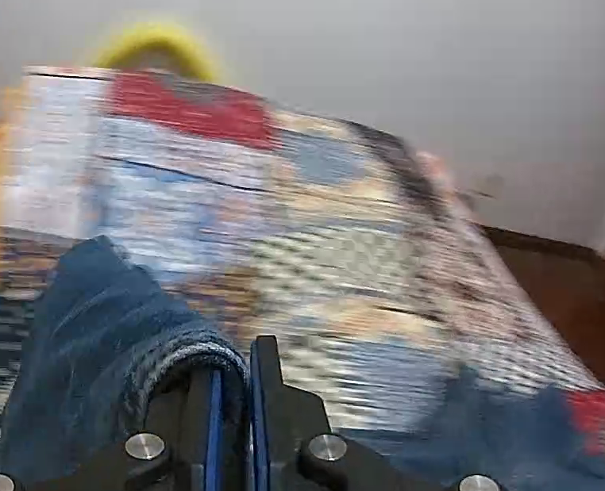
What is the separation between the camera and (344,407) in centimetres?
35.7

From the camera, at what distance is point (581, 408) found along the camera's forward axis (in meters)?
0.474

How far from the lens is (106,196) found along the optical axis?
1.448 feet

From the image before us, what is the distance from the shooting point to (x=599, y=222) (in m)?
1.979

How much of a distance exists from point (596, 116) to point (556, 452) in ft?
5.481

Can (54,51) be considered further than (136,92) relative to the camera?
Yes

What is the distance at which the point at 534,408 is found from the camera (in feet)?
1.352

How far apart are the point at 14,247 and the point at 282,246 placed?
0.880 ft

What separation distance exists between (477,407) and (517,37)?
4.478 feet

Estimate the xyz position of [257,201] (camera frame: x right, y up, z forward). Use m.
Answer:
(-0.050, 0.049, 0.546)

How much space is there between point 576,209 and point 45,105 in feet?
6.770

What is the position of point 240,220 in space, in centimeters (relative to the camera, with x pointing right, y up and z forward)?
(-6.7, 2.7, 52.1)

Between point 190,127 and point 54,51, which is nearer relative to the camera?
point 190,127

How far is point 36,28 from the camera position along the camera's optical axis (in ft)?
3.421

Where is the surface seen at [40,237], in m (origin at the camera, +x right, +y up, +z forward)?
(-0.230, 0.006, 0.388)

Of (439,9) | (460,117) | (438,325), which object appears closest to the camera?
(438,325)

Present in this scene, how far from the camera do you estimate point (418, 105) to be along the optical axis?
144.3 cm

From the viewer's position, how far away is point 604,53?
4.699 feet

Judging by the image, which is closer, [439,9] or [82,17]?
[82,17]

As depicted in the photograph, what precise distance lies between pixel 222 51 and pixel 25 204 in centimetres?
96.0

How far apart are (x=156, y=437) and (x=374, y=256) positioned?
45.8 cm

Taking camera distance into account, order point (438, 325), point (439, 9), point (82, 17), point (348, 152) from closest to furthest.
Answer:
point (438, 325)
point (348, 152)
point (82, 17)
point (439, 9)

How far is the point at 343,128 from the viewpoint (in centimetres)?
72.7
